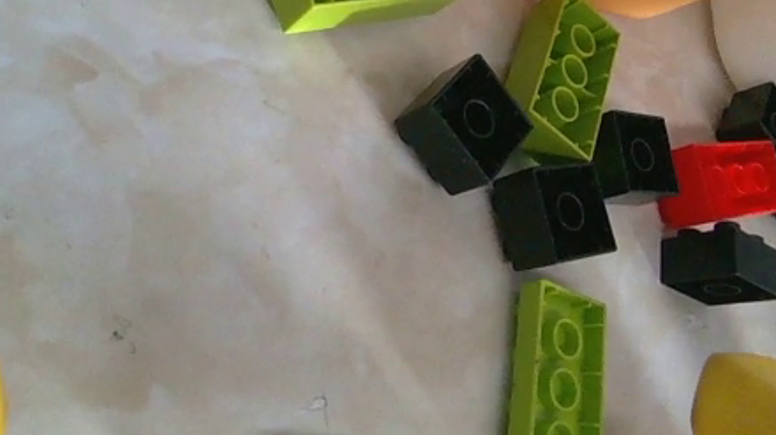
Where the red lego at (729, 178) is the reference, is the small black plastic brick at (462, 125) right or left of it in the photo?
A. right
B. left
B
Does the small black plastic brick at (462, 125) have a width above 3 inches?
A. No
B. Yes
A
